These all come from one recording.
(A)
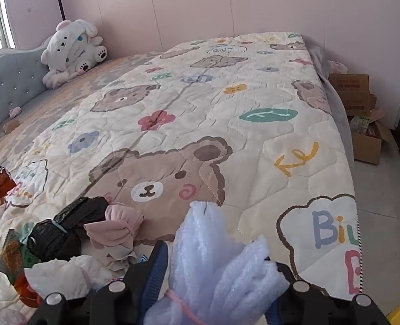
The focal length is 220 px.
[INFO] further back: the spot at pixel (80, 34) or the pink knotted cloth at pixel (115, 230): the spot at pixel (80, 34)
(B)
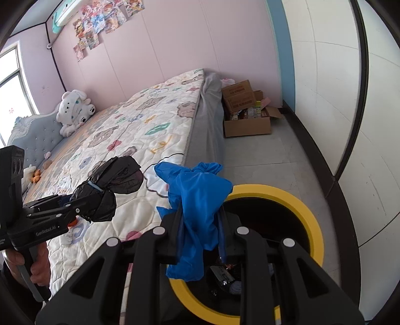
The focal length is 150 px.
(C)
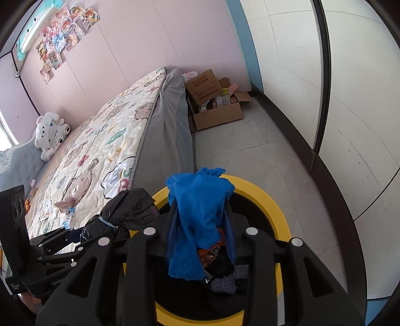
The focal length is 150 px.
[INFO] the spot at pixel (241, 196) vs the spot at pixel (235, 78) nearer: the spot at pixel (241, 196)
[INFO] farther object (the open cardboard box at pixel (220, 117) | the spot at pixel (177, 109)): the open cardboard box at pixel (220, 117)
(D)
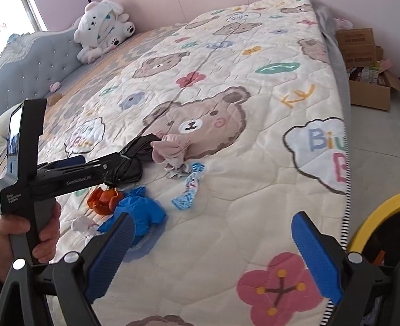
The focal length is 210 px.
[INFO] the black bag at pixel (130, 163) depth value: 329 millimetres
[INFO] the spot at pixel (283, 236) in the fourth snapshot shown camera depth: 200 millimetres
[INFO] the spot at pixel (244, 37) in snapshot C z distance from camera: 922 millimetres
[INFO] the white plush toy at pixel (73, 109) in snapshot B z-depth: 1507 millimetres
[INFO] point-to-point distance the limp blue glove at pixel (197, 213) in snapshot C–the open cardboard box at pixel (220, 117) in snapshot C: 1301 millimetres
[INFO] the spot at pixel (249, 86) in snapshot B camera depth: 1182 millimetres
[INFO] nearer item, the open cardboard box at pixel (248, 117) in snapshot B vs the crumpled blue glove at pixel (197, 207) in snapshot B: the crumpled blue glove
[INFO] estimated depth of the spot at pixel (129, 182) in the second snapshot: 193 millimetres
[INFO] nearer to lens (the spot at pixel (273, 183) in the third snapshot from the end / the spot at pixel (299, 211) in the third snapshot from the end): the spot at pixel (299, 211) in the third snapshot from the end
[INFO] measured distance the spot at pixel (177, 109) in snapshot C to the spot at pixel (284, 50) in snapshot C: 663 millimetres
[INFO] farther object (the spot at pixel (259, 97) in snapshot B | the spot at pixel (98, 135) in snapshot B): the spot at pixel (259, 97) in snapshot B
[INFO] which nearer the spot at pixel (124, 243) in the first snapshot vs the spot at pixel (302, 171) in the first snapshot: the spot at pixel (124, 243) in the first snapshot
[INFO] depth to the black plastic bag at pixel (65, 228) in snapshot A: 220 millimetres
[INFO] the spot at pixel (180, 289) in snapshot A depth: 76 millimetres
